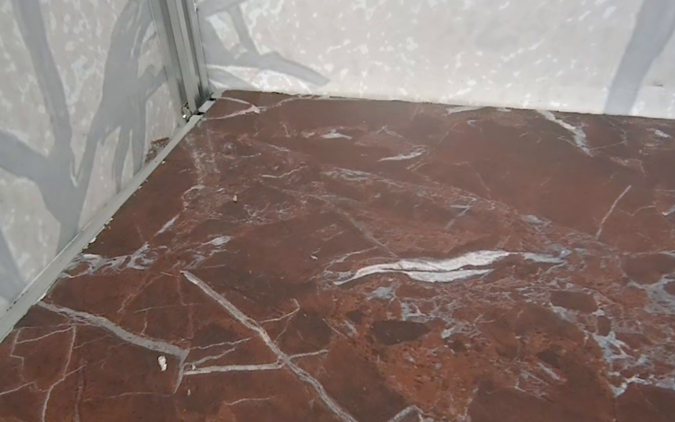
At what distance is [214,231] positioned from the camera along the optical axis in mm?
295

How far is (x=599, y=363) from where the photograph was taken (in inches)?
8.87

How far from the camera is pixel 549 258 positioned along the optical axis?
27.7 centimetres

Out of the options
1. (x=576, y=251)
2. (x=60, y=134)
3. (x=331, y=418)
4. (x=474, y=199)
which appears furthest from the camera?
(x=60, y=134)

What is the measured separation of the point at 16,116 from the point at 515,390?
1.151 ft

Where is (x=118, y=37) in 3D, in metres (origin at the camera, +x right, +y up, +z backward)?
(-0.198, 0.145, -0.397)

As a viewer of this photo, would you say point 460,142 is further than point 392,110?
No

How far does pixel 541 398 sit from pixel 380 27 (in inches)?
12.72

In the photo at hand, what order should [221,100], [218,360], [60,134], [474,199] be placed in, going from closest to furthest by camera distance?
[218,360] → [474,199] → [60,134] → [221,100]

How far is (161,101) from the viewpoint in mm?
466

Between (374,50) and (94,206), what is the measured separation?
28.9 cm

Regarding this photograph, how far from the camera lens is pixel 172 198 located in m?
0.322

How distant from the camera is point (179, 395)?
20.4 centimetres

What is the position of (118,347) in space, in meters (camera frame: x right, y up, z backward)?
(-0.117, -0.068, -0.222)

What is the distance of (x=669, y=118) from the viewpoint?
0.426 m

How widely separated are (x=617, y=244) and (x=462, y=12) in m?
0.220

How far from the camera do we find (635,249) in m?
0.283

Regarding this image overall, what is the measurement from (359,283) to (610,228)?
150 millimetres

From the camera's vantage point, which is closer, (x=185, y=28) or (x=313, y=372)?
(x=313, y=372)

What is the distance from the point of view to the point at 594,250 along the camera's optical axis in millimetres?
283

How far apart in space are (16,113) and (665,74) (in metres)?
0.488

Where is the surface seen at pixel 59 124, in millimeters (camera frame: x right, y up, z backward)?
(-224, 65, -343)

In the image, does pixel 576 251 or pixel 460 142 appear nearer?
pixel 576 251
